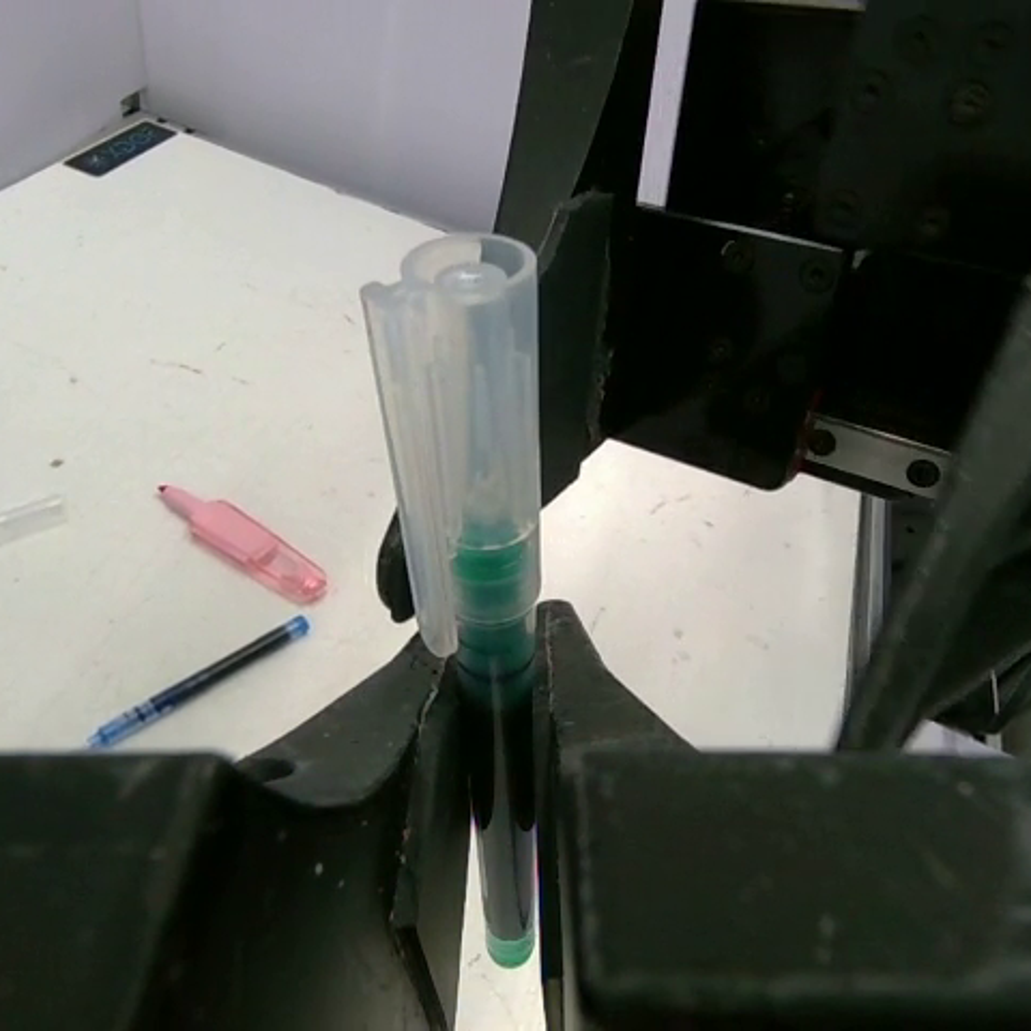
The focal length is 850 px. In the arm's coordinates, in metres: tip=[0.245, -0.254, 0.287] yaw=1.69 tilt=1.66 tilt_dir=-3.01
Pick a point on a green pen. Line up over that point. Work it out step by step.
Green pen: at (488, 645)
Spot straight below the gripper: (386, 1022)
Error right in the image ≈ -0.008 m (as if seen from straight overhead; perspective puts the point's pixel right of the landing spot)
Error up in the image ≈ -0.034 m (as if seen from straight overhead; perspective puts the point's pixel above the landing spot)
Image right, in the arm's axes = (cos(yaw), sin(yaw)) = (cos(1.69), sin(1.69)) = (-0.119, 0.993)
Image up, in the arm's axes = (-sin(yaw), cos(yaw)) = (-0.993, -0.119)
Move = error right × image right + error up × image up = -0.008 × (-0.119, 0.993) + (-0.034) × (-0.993, -0.119) = (0.035, -0.004) m
Goal = tip + move = (0.245, -0.254) + (0.035, -0.004) = (0.280, -0.258) m
Distance to move = √(0.035² + (-0.004)²) = 0.035 m
Lined up before the move (within 0.02 m)? 0.035 ≥ 0.02, so no
